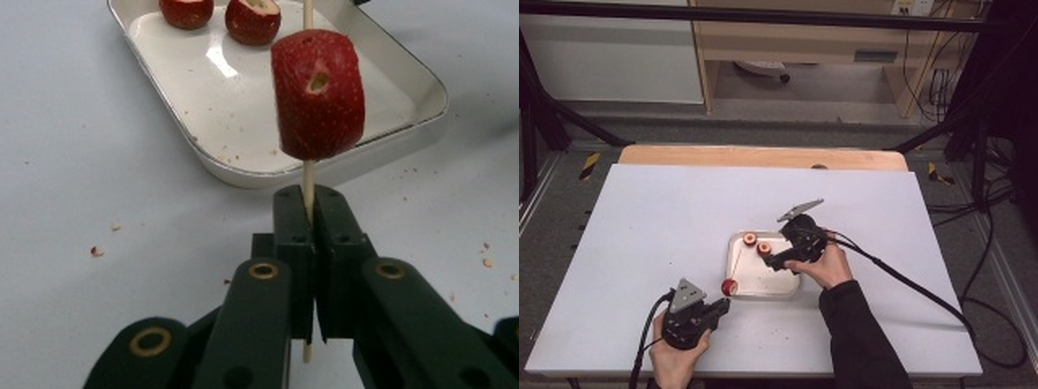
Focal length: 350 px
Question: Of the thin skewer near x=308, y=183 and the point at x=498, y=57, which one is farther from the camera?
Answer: The point at x=498, y=57

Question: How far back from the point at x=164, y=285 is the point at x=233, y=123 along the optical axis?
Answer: 47mm

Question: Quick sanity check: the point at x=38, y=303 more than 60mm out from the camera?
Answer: Yep

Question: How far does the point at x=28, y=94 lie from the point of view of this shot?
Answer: 157mm

